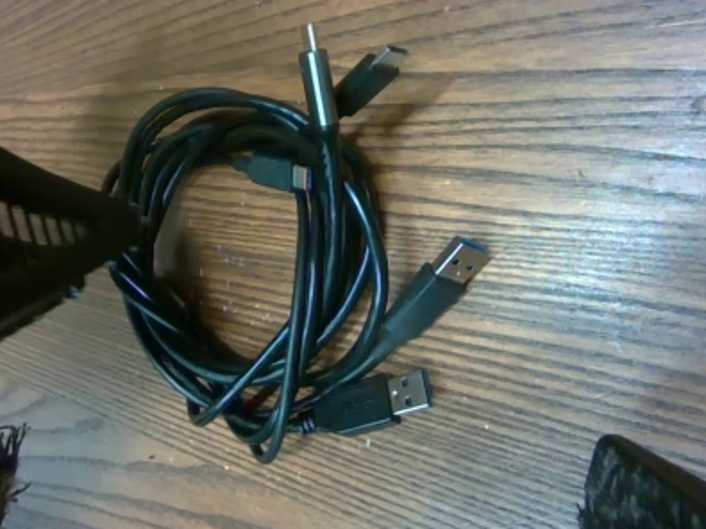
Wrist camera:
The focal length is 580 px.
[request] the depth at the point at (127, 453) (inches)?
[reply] 10.5 inches.
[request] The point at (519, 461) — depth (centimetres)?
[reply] 17.8 centimetres.
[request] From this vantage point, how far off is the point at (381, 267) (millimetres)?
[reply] 187 millimetres.
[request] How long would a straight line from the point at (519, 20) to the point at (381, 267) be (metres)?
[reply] 0.086 metres.
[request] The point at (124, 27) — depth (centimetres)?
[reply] 27.0 centimetres.
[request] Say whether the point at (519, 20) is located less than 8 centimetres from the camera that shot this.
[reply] No.
